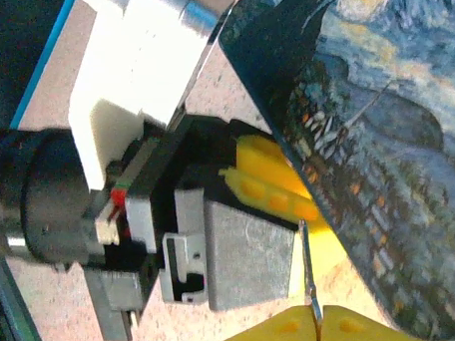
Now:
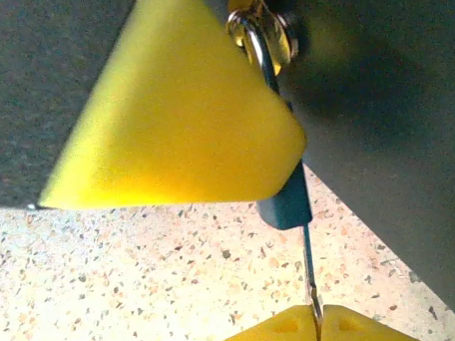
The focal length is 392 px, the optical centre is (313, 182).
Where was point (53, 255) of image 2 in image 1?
[192, 332]
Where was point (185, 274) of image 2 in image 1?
hidden
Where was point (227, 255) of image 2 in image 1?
hidden
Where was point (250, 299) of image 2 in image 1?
out of view
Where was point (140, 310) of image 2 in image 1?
out of view
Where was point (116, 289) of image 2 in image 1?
out of view
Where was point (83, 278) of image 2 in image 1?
out of view
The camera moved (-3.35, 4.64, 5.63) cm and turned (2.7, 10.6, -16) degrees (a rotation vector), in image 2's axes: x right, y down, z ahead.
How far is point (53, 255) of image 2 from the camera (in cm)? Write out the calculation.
In image 1: (192, 332)
Lens distortion: small
Corrected for the turn = (192, 332) rotated by (-2.7, -10.6, 16) degrees = (59, 314)
Shift in y = 314 − 255 = 59 px
Pixels from centre = 314 − 182 = 132 px
Depth = (focal length × move down − pixels from centre × move ahead) ÷ shift = (392 × 4.64 − 132 × 5.63) ÷ 59 = (1818.88 − 743.16) ÷ 59 = 1075.72 ÷ 59 = 18.2 cm
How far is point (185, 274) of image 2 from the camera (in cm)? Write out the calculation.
In image 1: hidden, so can't triangulate
Depth ≈ 15.4 cm
